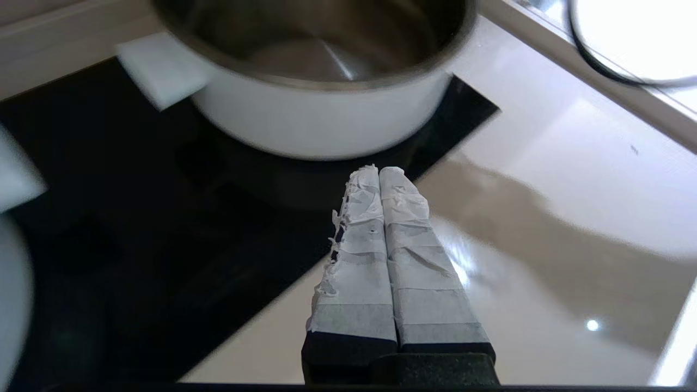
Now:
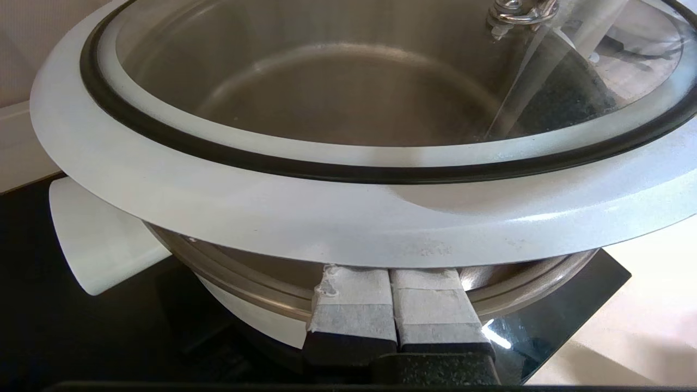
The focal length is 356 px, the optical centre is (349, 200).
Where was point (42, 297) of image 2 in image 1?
[93, 153]
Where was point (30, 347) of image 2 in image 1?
[96, 181]
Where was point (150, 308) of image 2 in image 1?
[177, 153]
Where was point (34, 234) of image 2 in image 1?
[70, 116]
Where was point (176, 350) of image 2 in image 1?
[202, 175]
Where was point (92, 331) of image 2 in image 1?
[138, 170]
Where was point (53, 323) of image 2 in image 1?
[107, 167]
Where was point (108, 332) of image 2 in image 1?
[150, 170]
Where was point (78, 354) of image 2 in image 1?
[132, 183]
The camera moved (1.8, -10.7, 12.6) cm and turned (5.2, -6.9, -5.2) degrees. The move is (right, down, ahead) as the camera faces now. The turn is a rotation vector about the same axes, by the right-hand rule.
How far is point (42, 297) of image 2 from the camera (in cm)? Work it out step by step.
In image 1: (93, 153)
Lens distortion: small
With the camera's turn undone = (93, 153) rotated by (-5.2, 6.9, 5.2) degrees = (159, 169)
Shift in y = 169 - 297 = -128 px
Pixels from centre = 169 - 200 = -31 px
Depth = (focal length * move down - pixels from centre * move ahead) / shift = (356 * (-10.7) - (-31) * 12.6) / (-128) = (-3809.2 - (-390.6)) / (-128) = -3418.6 / (-128) = 26.7 cm
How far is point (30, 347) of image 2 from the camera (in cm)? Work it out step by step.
In image 1: (96, 181)
Lens distortion: small
With the camera's turn undone = (96, 181) rotated by (-5.2, 6.9, 5.2) degrees = (157, 194)
Shift in y = 194 - 347 = -153 px
Pixels from centre = 194 - 200 = -6 px
Depth = (focal length * move down - pixels from centre * move ahead) / shift = (356 * (-10.7) - (-6) * 12.6) / (-153) = (-3809.2 - (-75.6)) / (-153) = -3733.6 / (-153) = 24.4 cm
